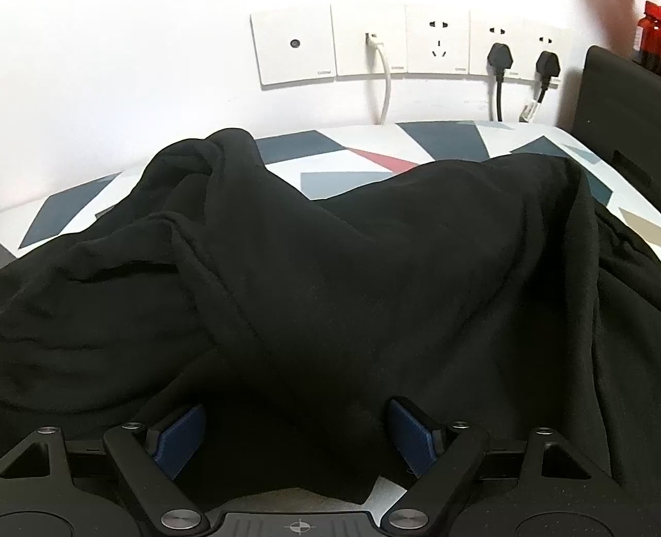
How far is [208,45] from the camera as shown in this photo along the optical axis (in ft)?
1.167

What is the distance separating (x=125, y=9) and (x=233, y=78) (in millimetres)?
155

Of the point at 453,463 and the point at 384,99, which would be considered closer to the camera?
the point at 453,463

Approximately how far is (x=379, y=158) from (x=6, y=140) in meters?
0.461

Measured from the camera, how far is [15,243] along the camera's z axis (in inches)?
12.52

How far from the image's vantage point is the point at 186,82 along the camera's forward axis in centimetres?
37.7

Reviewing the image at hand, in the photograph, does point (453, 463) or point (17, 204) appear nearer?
point (453, 463)

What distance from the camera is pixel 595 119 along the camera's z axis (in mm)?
401

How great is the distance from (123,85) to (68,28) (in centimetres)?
10.7

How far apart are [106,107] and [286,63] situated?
21.2 cm

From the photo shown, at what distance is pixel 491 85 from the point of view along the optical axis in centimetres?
43.0

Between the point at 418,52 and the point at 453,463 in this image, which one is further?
the point at 418,52

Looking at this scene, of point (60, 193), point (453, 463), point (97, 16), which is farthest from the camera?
point (60, 193)

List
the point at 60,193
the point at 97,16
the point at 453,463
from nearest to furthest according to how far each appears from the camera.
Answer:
the point at 453,463 < the point at 97,16 < the point at 60,193

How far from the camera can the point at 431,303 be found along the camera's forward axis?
159 millimetres

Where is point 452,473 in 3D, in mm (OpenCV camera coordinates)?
(26, 41, 68)

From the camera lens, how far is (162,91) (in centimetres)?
37.6

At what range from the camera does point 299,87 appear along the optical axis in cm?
40.5

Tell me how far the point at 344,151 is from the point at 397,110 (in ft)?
0.364

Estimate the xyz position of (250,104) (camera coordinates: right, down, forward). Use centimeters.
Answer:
(-8.7, -19.0, 40.8)

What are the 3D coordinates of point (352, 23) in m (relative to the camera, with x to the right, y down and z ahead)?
(0.030, -0.272, 0.363)

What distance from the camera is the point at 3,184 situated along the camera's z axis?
0.375 m

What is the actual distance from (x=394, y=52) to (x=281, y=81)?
13.3 cm
